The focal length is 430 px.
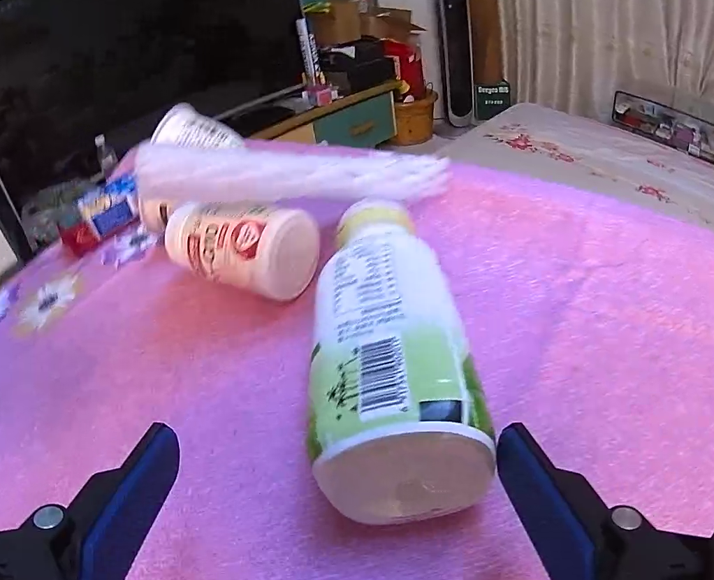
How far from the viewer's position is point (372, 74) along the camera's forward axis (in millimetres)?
1866

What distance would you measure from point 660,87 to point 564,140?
969 mm

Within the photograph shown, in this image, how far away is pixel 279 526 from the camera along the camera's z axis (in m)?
0.14

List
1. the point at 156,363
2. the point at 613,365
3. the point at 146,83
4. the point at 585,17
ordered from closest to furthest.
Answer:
the point at 613,365 → the point at 156,363 → the point at 146,83 → the point at 585,17

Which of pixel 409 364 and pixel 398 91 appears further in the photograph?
pixel 398 91

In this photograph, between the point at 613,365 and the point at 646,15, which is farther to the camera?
the point at 646,15

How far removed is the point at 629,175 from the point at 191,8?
184.2cm

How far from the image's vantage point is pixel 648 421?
0.481 ft

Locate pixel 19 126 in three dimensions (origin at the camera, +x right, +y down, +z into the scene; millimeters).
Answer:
(-1177, -604, 1090)

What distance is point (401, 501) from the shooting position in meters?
0.12

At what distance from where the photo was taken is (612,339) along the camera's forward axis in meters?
0.18

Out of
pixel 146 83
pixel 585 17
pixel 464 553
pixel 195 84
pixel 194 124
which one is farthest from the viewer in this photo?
pixel 585 17

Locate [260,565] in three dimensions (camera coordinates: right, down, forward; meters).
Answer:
(-0.034, 0.099, 0.129)

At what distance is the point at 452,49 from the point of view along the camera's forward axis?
198.3cm

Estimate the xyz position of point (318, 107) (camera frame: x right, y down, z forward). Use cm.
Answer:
(-15.5, -76.8, 168.4)

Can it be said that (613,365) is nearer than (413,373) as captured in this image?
No

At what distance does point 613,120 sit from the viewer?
6.035 ft

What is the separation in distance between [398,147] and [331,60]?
567 millimetres

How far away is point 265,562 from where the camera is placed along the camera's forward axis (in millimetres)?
130

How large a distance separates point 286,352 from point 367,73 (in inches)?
76.72

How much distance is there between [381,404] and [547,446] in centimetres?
8.6

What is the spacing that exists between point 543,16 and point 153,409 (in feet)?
8.99

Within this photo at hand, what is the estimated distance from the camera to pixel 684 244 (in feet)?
0.66
